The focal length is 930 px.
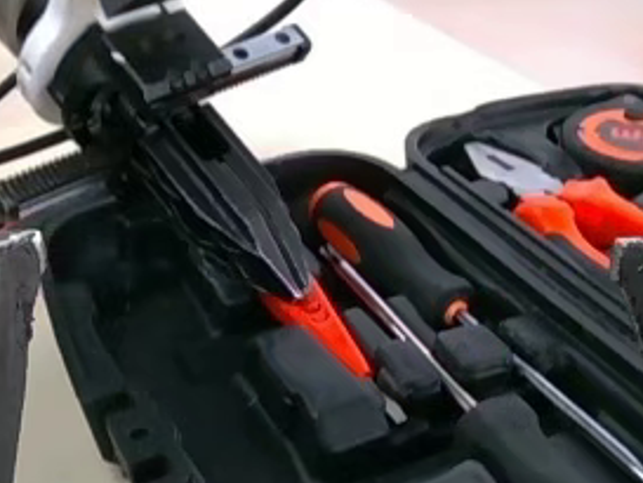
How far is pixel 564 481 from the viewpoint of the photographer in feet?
0.745

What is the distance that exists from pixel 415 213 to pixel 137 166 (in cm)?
10.2

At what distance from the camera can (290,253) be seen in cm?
29.6

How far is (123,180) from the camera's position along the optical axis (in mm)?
320

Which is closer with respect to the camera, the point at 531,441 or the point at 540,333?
the point at 531,441

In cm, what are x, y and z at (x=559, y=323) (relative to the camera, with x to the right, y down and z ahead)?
(7.1, 2.4, 28.1)

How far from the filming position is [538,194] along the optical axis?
1.151ft

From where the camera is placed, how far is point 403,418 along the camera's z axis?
0.254 meters

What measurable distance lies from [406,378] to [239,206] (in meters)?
0.079

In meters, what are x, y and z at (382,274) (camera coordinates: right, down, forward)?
(0.020, 0.010, 0.310)

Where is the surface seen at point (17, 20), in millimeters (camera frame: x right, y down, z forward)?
(-108, -80, 327)

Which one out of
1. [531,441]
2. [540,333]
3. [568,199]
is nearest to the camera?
[531,441]

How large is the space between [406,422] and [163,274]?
0.111 m

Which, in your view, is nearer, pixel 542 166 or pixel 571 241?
pixel 571 241

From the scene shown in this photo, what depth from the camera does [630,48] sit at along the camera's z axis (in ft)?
1.817

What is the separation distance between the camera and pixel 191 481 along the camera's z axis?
226 mm

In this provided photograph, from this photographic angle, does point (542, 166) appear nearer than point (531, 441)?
No

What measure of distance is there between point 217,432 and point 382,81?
0.289 metres

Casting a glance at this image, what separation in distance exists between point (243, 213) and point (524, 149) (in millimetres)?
145

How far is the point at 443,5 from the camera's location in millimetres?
618

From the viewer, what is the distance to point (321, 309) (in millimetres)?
287

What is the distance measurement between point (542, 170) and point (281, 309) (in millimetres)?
136

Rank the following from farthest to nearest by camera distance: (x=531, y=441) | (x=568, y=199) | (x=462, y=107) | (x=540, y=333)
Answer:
(x=462, y=107) > (x=568, y=199) > (x=540, y=333) > (x=531, y=441)
